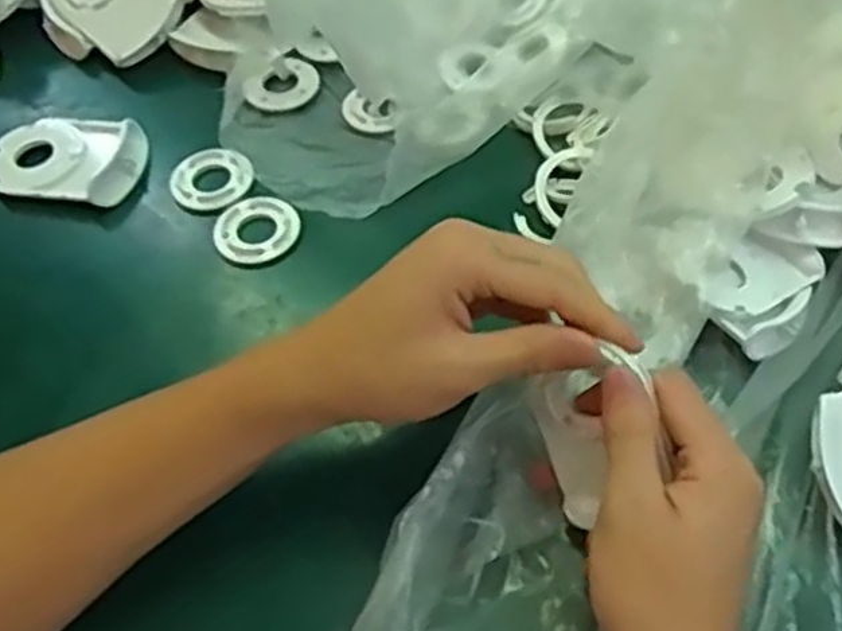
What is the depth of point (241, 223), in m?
0.502
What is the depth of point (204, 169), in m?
0.525
